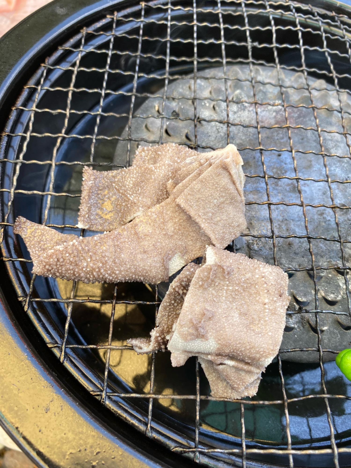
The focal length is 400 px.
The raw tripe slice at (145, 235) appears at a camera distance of 18 cm.
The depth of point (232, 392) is 16 cm.
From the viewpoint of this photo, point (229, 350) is 16 cm away.
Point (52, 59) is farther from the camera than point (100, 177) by 3 cm.
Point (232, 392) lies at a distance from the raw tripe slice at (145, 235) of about 7 cm.
